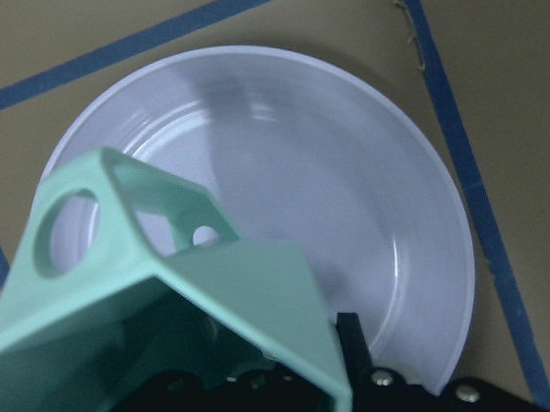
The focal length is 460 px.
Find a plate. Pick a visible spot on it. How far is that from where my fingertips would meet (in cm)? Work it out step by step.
Where the fingertips would meet: pixel (324, 341), depth ≈ 16.0 cm
Plate: pixel (311, 160), depth ≈ 21.5 cm
Ahead = object depth - fingertip depth = 21.5 - 16.0 = 5.5 cm
Right of the fingertips ≈ -0.2 cm
Down from the fingertips ≈ -6.6 cm
Straight-line distance = sqrt(ahead^2 + right^2 + down^2) = sqrt(5.5^2 + (-0.2)^2 + (-6.6)^2) = 8.6 cm
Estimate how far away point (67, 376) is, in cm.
12.2
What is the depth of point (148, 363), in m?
0.155
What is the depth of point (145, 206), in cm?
15.9
